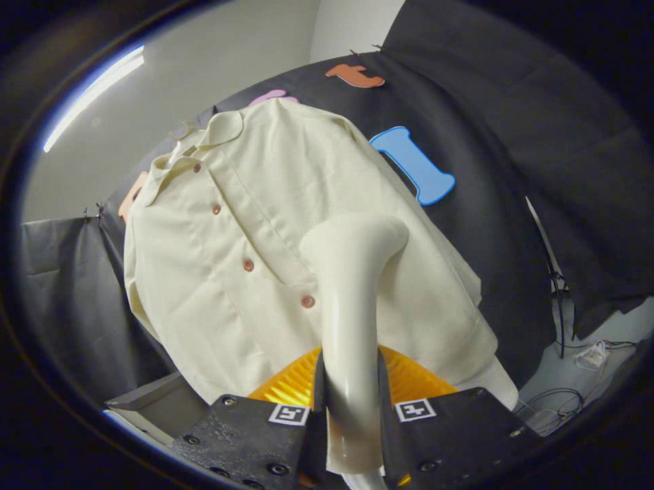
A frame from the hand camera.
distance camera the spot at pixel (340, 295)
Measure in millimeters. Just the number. 130
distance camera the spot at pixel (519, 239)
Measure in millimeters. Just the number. 503
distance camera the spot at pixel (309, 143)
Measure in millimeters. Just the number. 276
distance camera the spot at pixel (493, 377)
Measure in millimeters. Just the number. 153
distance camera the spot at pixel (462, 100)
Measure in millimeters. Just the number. 576
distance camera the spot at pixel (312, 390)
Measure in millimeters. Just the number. 84
